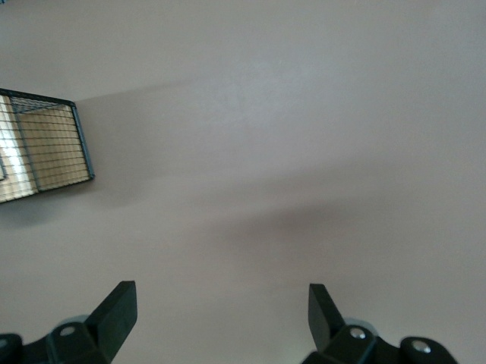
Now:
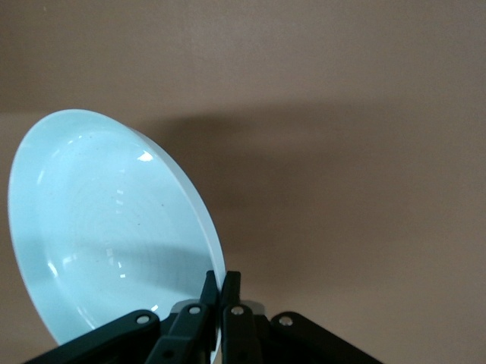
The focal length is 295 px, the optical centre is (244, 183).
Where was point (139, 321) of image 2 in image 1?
on the gripper
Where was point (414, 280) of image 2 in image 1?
[438, 262]
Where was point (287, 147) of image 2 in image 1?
[320, 173]
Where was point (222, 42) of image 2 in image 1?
[269, 115]
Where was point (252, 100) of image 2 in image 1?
[292, 146]
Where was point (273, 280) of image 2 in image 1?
[326, 275]
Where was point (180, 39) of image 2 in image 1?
[243, 117]
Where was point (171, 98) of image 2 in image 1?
[240, 153]
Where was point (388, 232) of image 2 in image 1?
[406, 225]
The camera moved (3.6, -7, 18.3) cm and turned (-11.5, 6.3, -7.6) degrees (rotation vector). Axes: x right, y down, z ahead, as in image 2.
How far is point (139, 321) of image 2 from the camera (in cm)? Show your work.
Same point in image 1: it moves with the camera, so can't triangulate
Estimated depth ≈ 10.9 cm
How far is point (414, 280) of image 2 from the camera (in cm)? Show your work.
Same point in image 1: (438, 262)
Lens distortion: small
With the camera's turn undone = (438, 262) rotated by (11.5, -6.3, 7.6) degrees = (381, 219)
Disparity in y = 219 - 280 = -61 px
Pixels from centre = 219 - 183 = 36 px
Depth = (focal length × move down - pixels from centre × move ahead) / disparity = (295 × (-7) - 36 × 18.3) / (-61) = (-2065 - 658.8) / (-61) = -2723.8 / (-61) = 44.7 cm
